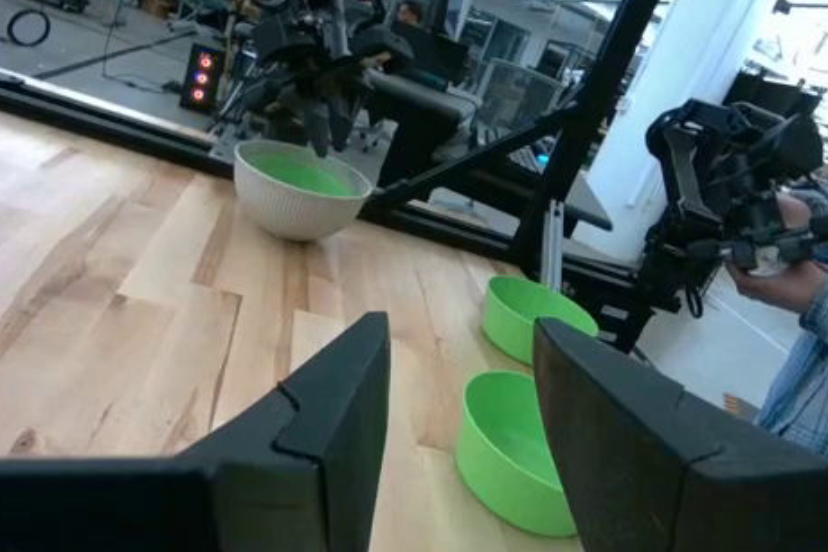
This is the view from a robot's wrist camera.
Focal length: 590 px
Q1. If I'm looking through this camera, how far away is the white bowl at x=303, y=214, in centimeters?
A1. about 57.3 cm

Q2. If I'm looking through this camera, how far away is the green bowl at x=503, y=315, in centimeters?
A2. about 56.4 cm

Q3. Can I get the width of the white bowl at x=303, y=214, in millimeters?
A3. about 128 mm

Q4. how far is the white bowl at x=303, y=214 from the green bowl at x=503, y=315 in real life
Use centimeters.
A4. about 21.8 cm

